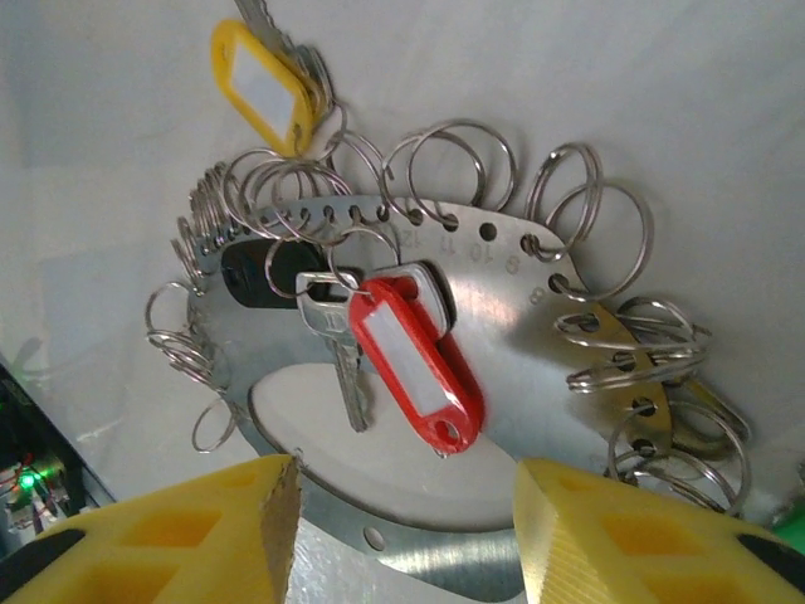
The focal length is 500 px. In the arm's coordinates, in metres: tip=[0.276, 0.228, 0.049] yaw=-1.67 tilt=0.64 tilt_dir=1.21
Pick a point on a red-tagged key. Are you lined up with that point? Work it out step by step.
Red-tagged key: pixel (395, 334)
Spot straight below the gripper: (492, 402)
Gap right in the image ≈ -0.024 m
Gap up in the image ≈ 0.014 m
Image right, in the arm's axes = (cos(yaw), sin(yaw)) = (cos(-1.67), sin(-1.67)) = (-0.099, -0.995)
Image up, in the arm's axes = (-sin(yaw), cos(yaw)) = (0.995, -0.099)
Move = gap right × image right + gap up × image up = -0.024 × (-0.099, -0.995) + 0.014 × (0.995, -0.099) = (0.016, 0.022) m
Target = tip + move = (0.276, 0.228) + (0.016, 0.022) = (0.292, 0.250) m
Distance to move = √(0.016² + 0.022²) = 0.027 m
Lined up (within 0.02 m)? 0.027 ≥ 0.02, so no
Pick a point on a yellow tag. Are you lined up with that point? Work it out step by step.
Yellow tag: pixel (267, 93)
Spot straight below the gripper: (492, 402)
Gap right in the image ≈ -0.073 m
Gap up in the image ≈ 0.073 m
Image right, in the arm's axes = (cos(yaw), sin(yaw)) = (cos(-1.67), sin(-1.67)) = (-0.099, -0.995)
Image up, in the arm's axes = (-sin(yaw), cos(yaw)) = (0.995, -0.099)
Move = gap right × image right + gap up × image up = -0.073 × (-0.099, -0.995) + 0.073 × (0.995, -0.099) = (0.080, 0.065) m
Target = tip + move = (0.276, 0.228) + (0.080, 0.065) = (0.356, 0.293) m
Distance to move = √(0.080² + 0.065²) = 0.103 m
Lined up (within 0.02 m)? 0.103 ≥ 0.02, so no
